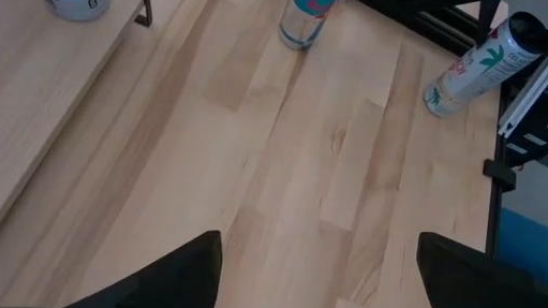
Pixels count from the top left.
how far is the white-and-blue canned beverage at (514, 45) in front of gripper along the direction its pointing approx. 31.5 centimetres
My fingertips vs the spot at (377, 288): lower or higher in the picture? higher
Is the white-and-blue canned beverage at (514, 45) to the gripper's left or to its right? right
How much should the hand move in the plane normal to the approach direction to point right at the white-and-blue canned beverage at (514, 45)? right by 22.9 centimetres, up by 7.6 centimetres
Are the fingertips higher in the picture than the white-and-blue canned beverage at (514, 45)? no
